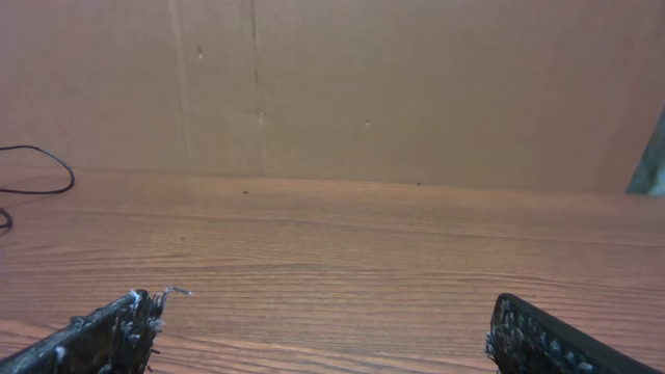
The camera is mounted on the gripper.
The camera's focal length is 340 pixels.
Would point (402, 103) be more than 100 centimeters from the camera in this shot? no
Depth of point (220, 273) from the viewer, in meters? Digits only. 0.397
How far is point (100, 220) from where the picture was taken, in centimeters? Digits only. 50.4
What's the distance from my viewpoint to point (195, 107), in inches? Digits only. 24.4
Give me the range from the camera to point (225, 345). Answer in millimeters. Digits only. 306
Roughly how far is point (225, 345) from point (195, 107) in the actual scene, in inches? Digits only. 17.8
